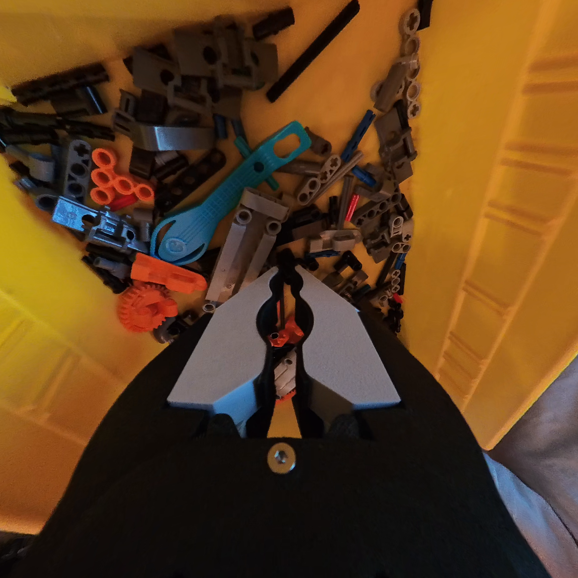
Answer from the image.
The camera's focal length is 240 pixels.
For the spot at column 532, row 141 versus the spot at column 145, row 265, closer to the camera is the spot at column 532, row 141.
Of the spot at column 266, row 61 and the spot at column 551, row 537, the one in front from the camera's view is the spot at column 266, row 61.
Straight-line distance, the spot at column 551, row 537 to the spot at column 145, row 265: 40.1 centimeters.
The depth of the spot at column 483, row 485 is 4.9 centimeters.
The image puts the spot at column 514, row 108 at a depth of 8.9 centimeters.
